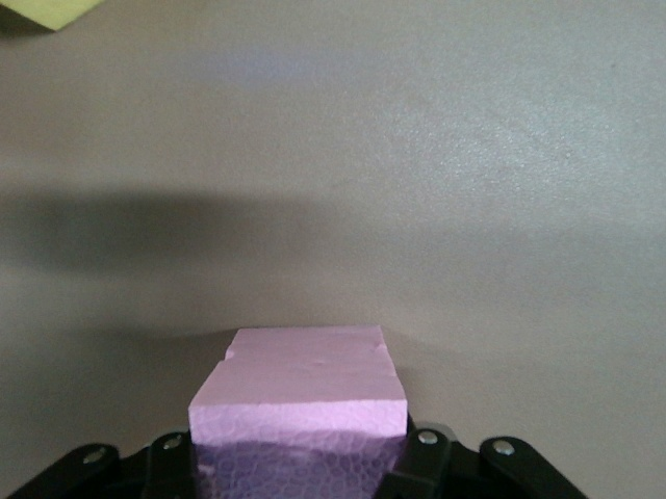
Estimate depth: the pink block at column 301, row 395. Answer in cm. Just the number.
11.1
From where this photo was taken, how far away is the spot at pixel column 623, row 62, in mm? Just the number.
152
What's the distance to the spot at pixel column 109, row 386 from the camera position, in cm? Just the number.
17.1
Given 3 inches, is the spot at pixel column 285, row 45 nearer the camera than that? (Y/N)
N
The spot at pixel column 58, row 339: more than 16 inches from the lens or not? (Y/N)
N
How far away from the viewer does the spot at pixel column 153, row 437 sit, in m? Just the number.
0.175
